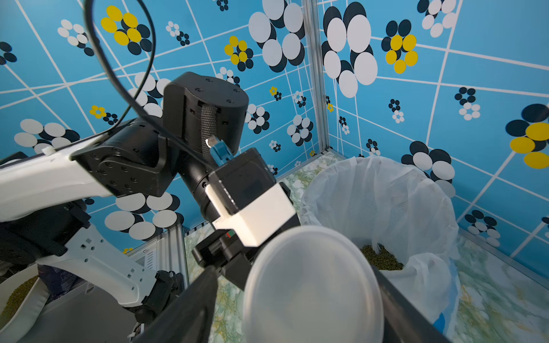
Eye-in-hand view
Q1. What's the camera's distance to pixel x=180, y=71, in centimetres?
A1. 55.7 cm

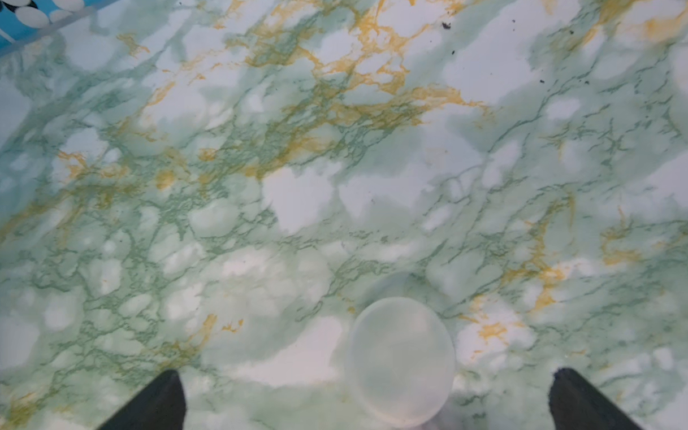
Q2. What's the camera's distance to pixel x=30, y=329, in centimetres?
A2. 27.0 cm

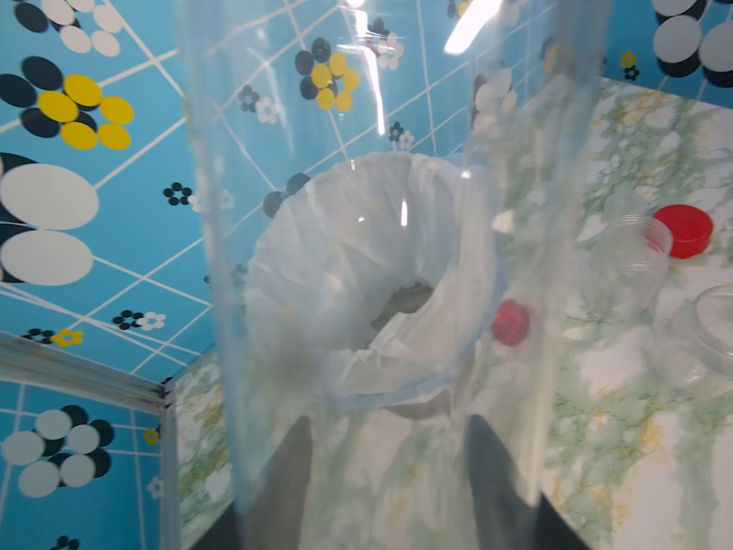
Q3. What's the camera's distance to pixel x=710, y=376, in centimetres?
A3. 33.4 cm

